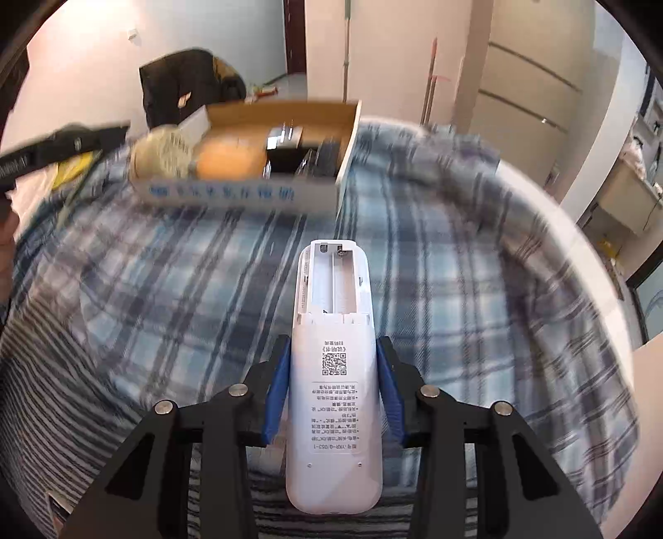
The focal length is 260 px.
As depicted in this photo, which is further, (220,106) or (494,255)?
(220,106)

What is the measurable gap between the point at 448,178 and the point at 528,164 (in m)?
1.22

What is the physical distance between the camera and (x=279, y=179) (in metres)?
0.19

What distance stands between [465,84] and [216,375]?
1524 mm

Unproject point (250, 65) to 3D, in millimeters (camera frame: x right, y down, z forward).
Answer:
(-1016, -2675, 2280)

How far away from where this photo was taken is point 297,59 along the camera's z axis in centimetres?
296.1

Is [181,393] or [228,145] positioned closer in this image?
[181,393]

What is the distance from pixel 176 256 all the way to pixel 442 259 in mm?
223

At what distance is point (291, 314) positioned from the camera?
0.16 metres

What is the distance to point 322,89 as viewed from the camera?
1.30 metres

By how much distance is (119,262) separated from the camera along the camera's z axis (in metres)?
0.19

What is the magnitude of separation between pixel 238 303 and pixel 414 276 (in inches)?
5.04

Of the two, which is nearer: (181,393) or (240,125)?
(181,393)

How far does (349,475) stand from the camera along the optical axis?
7.3cm

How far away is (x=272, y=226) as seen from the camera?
208 millimetres

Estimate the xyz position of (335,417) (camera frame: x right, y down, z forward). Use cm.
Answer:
(0.2, 5.4, 8.8)

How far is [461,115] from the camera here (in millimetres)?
1019

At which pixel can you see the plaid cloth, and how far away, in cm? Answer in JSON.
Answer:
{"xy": [456, 270], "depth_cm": 18.4}
